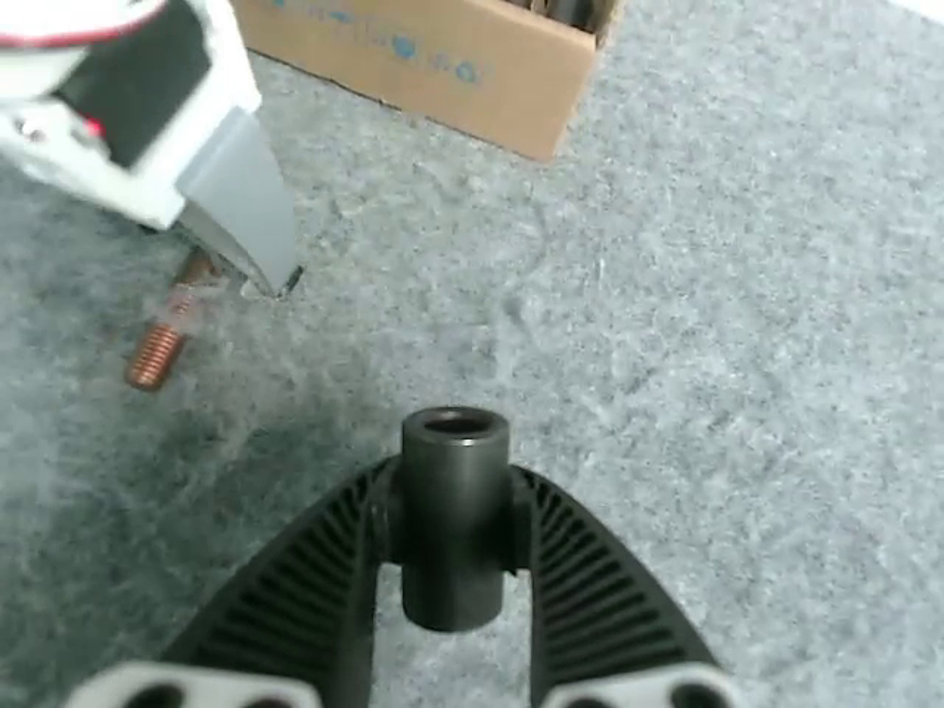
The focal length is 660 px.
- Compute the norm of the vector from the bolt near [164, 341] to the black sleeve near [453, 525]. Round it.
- about 4 in
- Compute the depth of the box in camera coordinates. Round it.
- about 9 in
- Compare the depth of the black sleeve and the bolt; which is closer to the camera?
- the black sleeve
